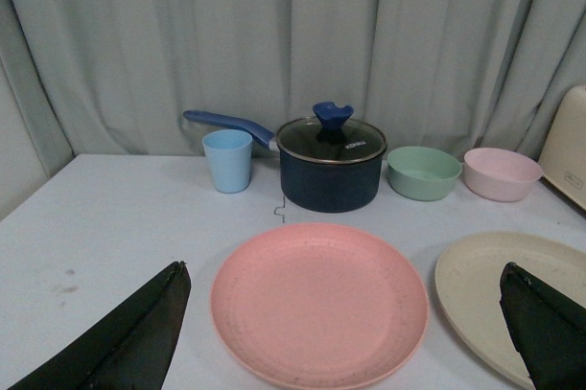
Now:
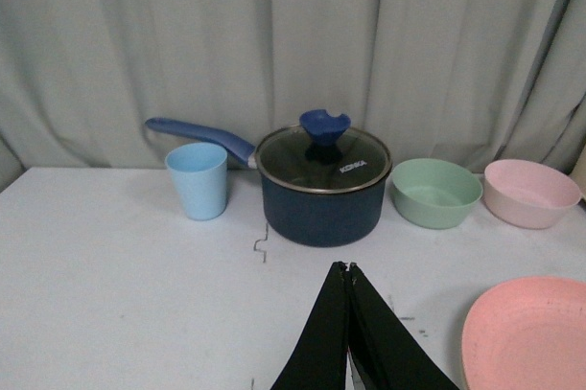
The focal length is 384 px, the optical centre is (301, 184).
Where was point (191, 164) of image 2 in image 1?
[221, 147]
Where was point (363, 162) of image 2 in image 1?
[364, 142]
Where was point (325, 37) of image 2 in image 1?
[333, 44]
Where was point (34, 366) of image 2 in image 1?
[108, 288]
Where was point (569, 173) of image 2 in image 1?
[536, 160]
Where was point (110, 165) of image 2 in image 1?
[148, 152]
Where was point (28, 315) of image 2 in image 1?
[97, 257]
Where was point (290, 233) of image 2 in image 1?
[303, 201]
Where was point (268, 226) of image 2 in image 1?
[284, 198]
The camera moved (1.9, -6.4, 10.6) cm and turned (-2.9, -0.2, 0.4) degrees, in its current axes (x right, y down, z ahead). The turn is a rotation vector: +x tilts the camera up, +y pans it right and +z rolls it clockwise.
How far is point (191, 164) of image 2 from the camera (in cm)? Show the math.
In image 1: (221, 147)
Lens distortion: small
Without the rotation = (221, 147) rotated by (2.9, 0.2, -0.4) degrees = (222, 128)
Shift in y = 128 - 164 = -36 px
Pixels from centre = 128 - 184 = -56 px
Depth = (focal length * move down - pixels from centre * move ahead) / shift = (384 * (-6.4) - (-56) * 10.6) / (-36) = (-2457.6 - (-593.6)) / (-36) = -1864 / (-36) = 51.8 cm
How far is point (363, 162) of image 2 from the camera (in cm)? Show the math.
In image 1: (364, 142)
Lens distortion: small
Without the rotation = (364, 142) rotated by (2.9, 0.2, -0.4) degrees = (365, 122)
Shift in y = 122 - 162 = -40 px
Pixels from centre = 122 - 184 = -62 px
Depth = (focal length * move down - pixels from centre * move ahead) / shift = (384 * (-6.4) - (-62) * 10.6) / (-40) = (-2457.6 - (-657.2)) / (-40) = -1800.4 / (-40) = 45.0 cm
